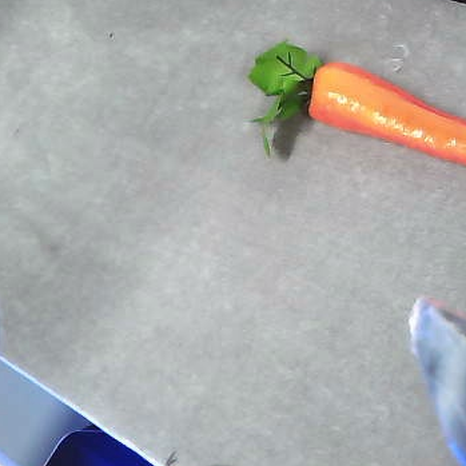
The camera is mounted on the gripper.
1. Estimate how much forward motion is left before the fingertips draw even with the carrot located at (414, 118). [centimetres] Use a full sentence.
The remaining forward travel before the fingers are even with the carrot located at (414, 118) is 24.1 centimetres.
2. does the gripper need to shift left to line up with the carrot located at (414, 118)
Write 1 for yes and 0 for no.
0
